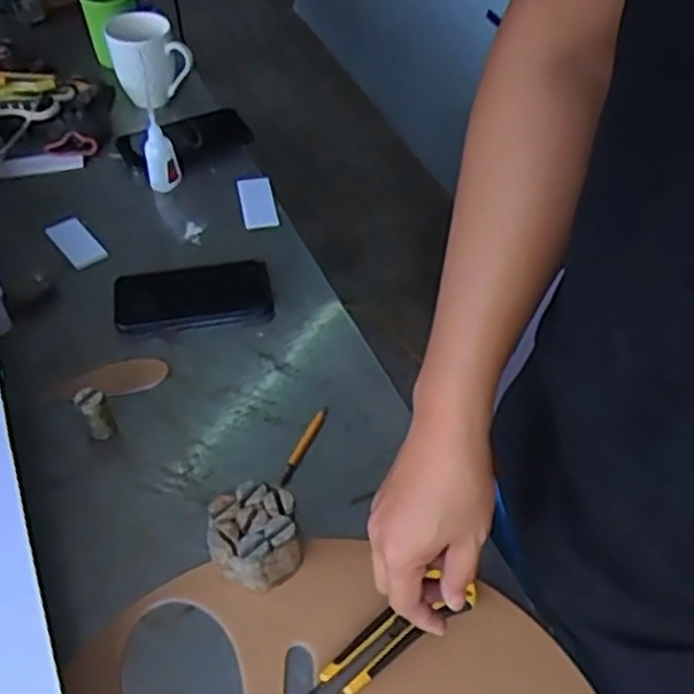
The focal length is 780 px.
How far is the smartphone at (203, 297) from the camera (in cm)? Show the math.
Edge pixels: (113, 306), (271, 288)
Physical span across the view ≈ 17.1 cm
Apparent span = √((271 − 113)² + (306 − 288)²) = 159 px
Depth = focal length × physical span / apparent span = 780 × 17.1 / 159 = 83.9 cm
